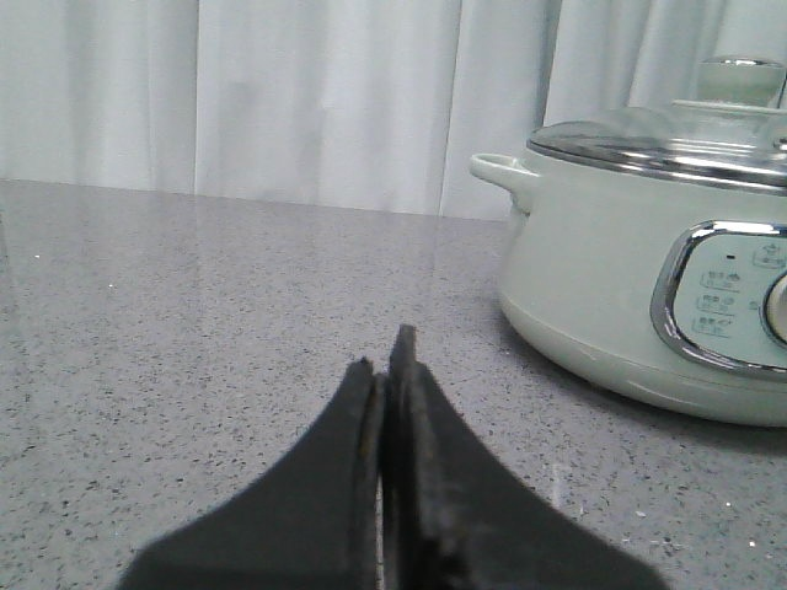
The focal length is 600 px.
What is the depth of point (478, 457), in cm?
8.4
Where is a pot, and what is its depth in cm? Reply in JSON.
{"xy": [643, 271], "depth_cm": 30.5}
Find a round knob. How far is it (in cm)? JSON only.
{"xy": [731, 79], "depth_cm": 35.5}
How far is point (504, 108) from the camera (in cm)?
74.4
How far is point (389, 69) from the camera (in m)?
0.730
